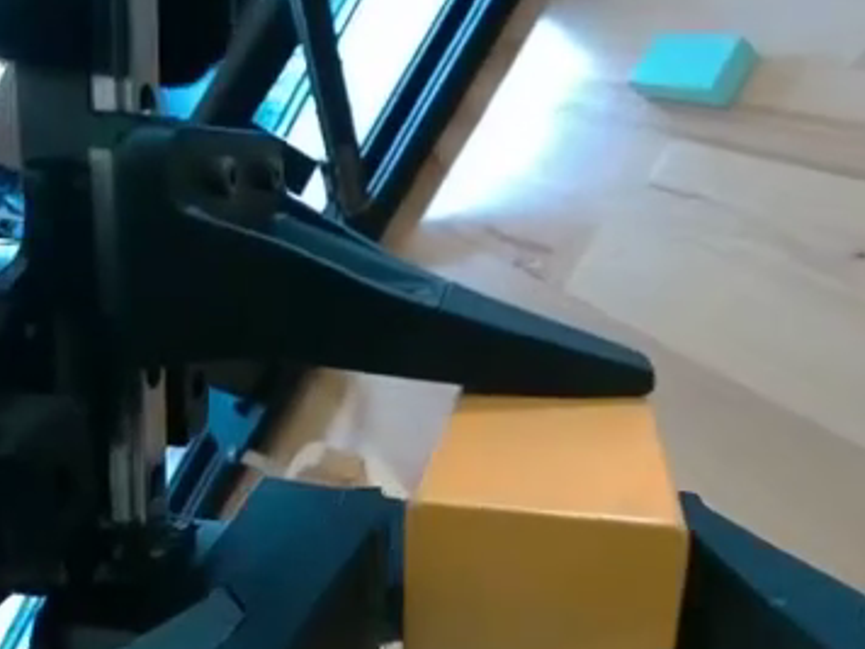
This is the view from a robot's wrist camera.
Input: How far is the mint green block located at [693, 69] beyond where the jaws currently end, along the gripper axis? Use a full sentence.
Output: Ignoring sideways offset, the mint green block located at [693, 69] is ahead of the fingertips along the tool axis by 34.5 centimeters.
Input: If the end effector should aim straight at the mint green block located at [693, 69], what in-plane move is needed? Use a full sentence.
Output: In the plane perpendicular to the gripper's axis, the tool must move to align with the mint green block located at [693, 69] by 11.6 centimeters right and 7.5 centimeters up.
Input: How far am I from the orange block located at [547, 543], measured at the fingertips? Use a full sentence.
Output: The straight-line distance between the gripper tips and the orange block located at [547, 543] is 2.0 centimeters.
